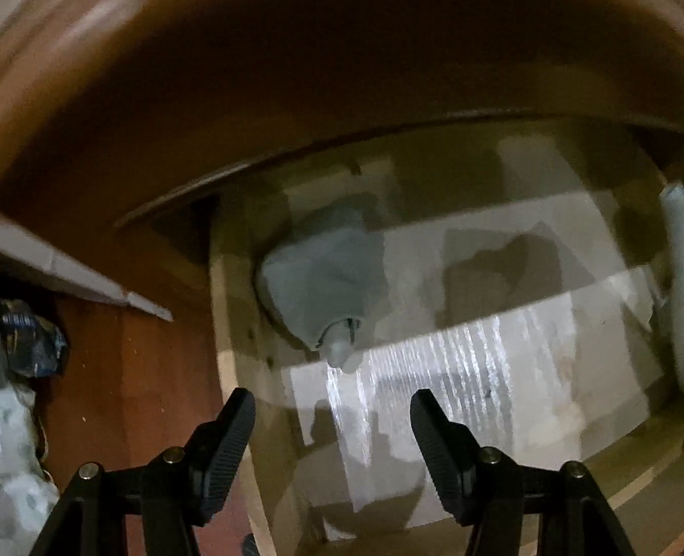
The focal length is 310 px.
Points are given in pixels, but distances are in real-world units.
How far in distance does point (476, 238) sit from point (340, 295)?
0.381ft

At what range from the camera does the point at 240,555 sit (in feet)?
1.161

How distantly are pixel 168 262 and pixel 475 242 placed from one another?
20.0 centimetres

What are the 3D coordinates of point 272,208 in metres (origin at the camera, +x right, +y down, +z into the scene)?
(-0.057, -0.057, 0.247)

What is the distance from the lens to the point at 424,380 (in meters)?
0.186

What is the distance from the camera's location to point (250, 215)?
231 mm

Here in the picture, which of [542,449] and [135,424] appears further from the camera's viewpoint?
[135,424]

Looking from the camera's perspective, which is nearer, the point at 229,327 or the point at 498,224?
the point at 229,327

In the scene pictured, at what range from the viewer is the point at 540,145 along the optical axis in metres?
0.241

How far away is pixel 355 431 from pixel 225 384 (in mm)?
92

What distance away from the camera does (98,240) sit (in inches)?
3.95

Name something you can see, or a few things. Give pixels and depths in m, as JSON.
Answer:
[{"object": "pale wooden drawer", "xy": [236, 365], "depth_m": 0.140}, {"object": "grey folded garment", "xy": [322, 284], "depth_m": 0.177}, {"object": "reddish floor", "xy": [144, 365], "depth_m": 0.507}]

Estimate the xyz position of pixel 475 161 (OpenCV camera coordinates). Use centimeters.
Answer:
(11.6, -10.3, 24.1)

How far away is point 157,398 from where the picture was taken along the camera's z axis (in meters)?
0.478

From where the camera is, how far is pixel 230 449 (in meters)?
0.082

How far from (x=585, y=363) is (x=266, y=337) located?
0.226 metres

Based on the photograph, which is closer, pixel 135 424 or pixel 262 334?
pixel 262 334

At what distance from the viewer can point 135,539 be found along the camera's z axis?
1.193 ft
